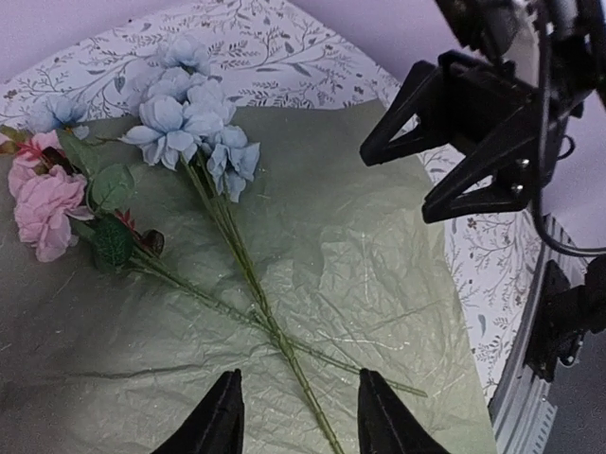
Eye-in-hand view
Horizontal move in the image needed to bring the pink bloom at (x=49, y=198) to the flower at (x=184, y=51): right.
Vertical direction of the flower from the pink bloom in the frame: up
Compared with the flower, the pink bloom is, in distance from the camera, closer.
